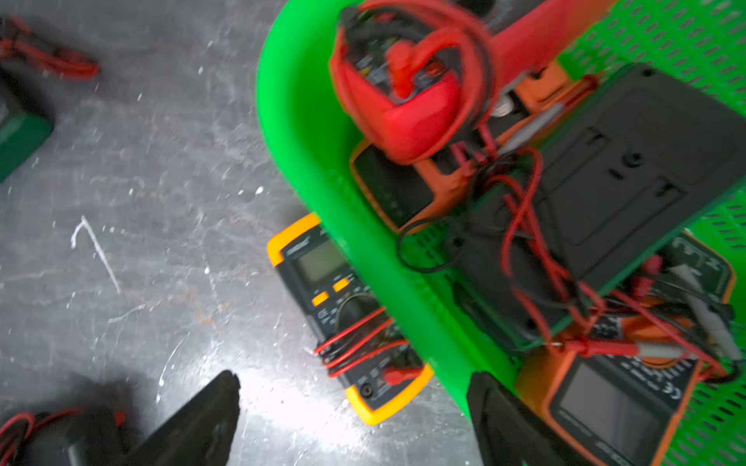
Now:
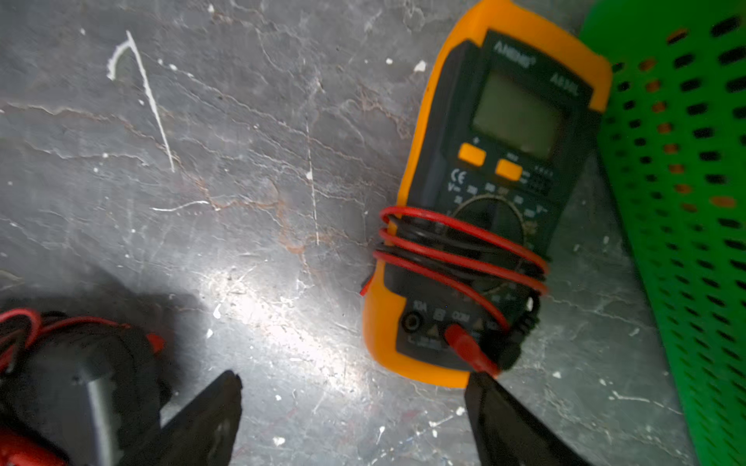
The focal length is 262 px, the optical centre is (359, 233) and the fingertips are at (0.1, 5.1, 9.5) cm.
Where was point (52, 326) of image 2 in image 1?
[43, 421]
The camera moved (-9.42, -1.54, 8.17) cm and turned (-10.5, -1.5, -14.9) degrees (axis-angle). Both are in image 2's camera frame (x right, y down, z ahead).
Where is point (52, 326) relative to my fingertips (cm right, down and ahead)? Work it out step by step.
In image 1: (43, 421)
Lens distortion: small, but non-square pixels can throw off triangulation
Estimated depth ≈ 13.2 cm
Right of the camera ≈ -15.6 cm
Down from the camera ≈ 4.4 cm
From the fingertips = (right, down, depth) - fingertips = (-15.6, 4.4, 13.2) - (0.1, 5.1, 9.5) = (-15.7, -0.7, 3.7) cm
Would closing now pinch that exact spot? no
